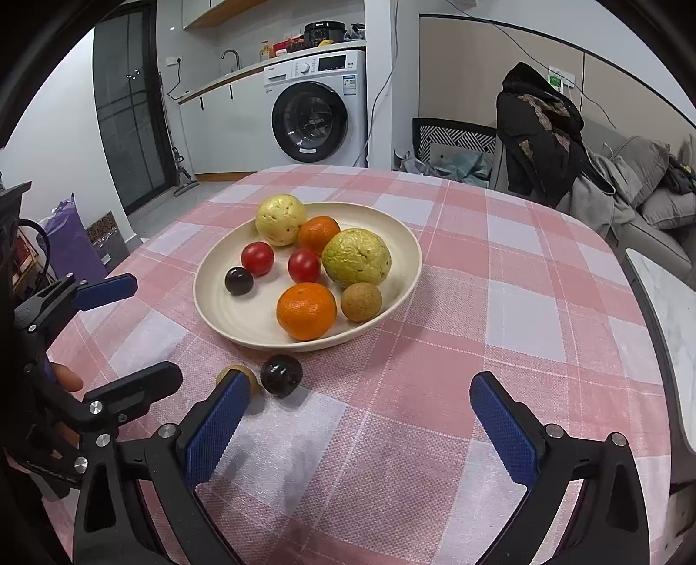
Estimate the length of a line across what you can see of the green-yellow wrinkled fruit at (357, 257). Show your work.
Physical span ≈ 5.1 cm
Edges: (322, 261), (390, 254)
Span in pixels = √((390 - 322)² + (261 - 254)²) = 68 px
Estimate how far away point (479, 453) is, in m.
0.12
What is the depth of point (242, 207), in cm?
37.1
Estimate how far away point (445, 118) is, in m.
1.34
